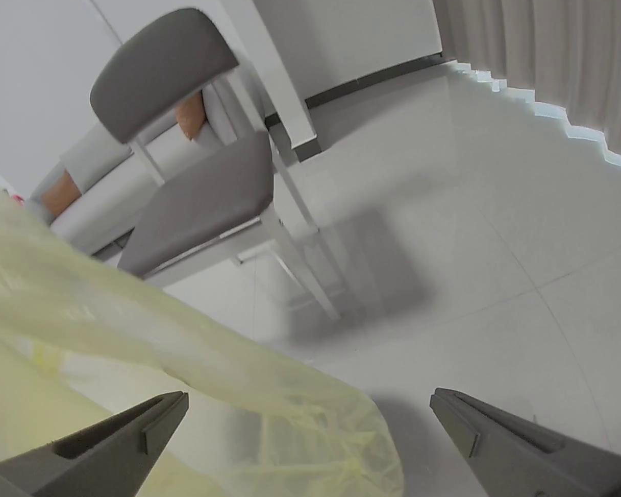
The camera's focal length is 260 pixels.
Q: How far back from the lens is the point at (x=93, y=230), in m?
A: 1.418 meters
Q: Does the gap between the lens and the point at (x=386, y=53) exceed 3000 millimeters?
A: No
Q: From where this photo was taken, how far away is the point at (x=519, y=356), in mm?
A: 466 millimeters
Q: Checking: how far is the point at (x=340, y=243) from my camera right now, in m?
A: 0.889 meters
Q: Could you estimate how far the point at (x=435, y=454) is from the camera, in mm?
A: 418 millimeters
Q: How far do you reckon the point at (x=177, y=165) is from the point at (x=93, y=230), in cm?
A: 81.8 centimeters
